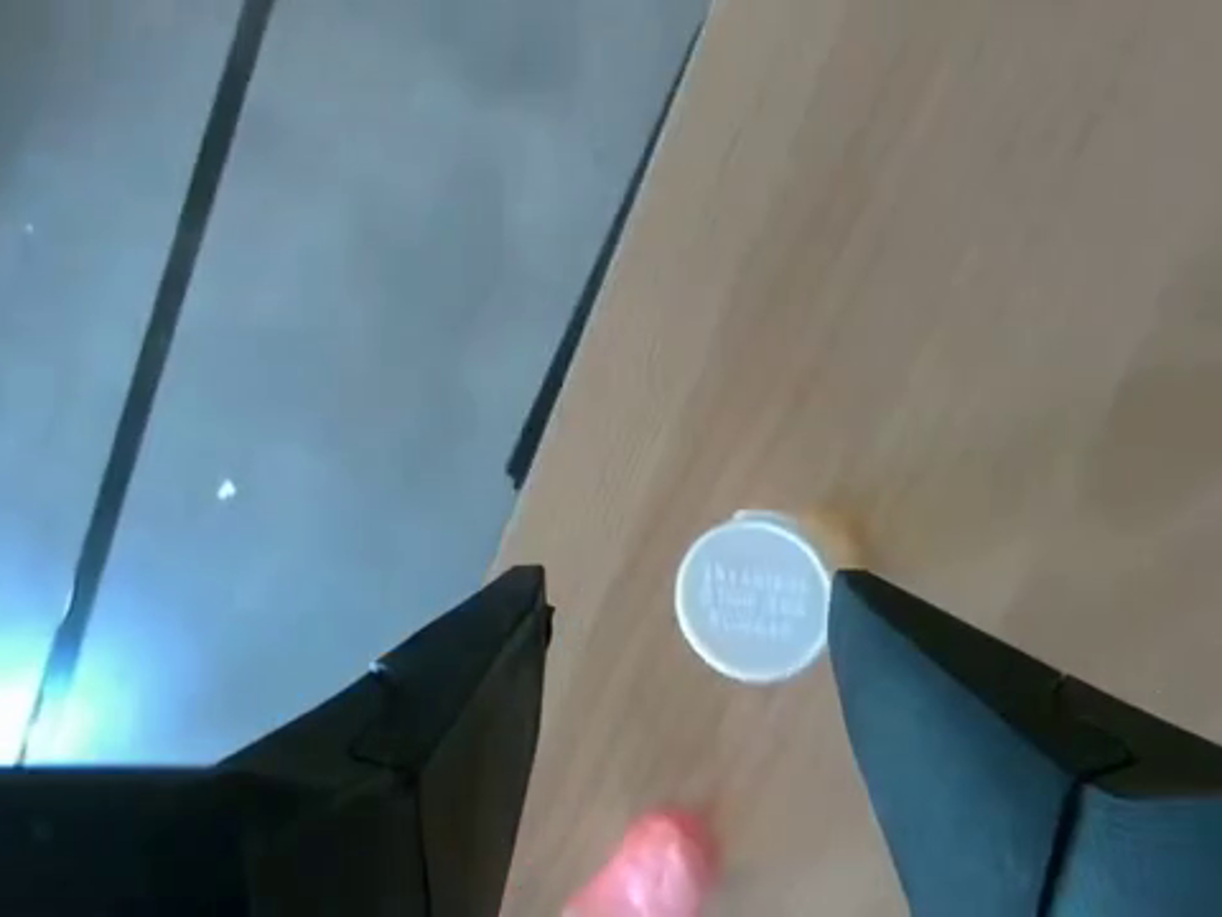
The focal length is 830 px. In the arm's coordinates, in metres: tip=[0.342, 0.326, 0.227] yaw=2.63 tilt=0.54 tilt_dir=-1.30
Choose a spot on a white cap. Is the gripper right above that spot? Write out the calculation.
White cap: at (757, 604)
Going straight down, the gripper lands at: (750, 589)
Error right in the image ~ 0.001 m
Error up in the image ~ -0.003 m
Image right, in the arm's axes = (cos(yaw), sin(yaw)) = (cos(2.63), sin(2.63)) = (-0.872, 0.490)
Image up, in the arm's axes = (-sin(yaw), cos(yaw)) = (-0.490, -0.872)
Move = error right * image right + error up * image up = 0.001 * (-0.872, 0.490) + (-0.003) * (-0.490, -0.872) = (0.001, 0.003) m
Target = tip + move = (0.342, 0.326) + (0.001, 0.003) = (0.343, 0.329) m
Length of the move = sqrt(0.001**2 + 0.003**2) = 0.003 m
Lined up (within 0.02 m)? 0.003 < 0.02, so yes
